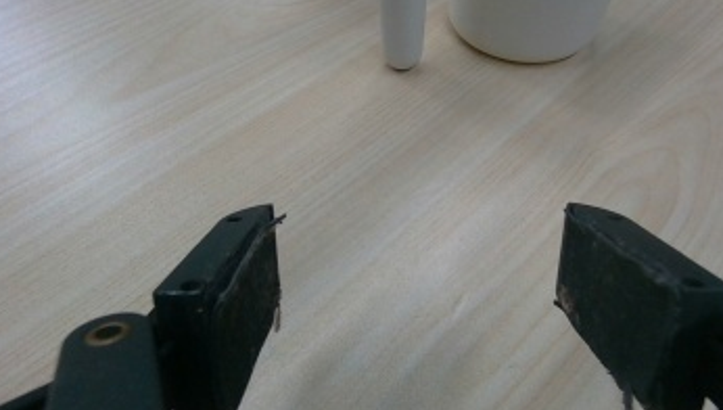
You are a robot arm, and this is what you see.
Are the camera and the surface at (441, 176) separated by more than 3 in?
Yep
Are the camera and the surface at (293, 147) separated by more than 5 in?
Yep
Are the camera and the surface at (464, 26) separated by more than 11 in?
Nope
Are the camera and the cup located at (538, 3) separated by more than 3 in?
Yep
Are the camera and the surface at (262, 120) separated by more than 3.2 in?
Yep
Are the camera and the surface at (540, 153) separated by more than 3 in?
Yep
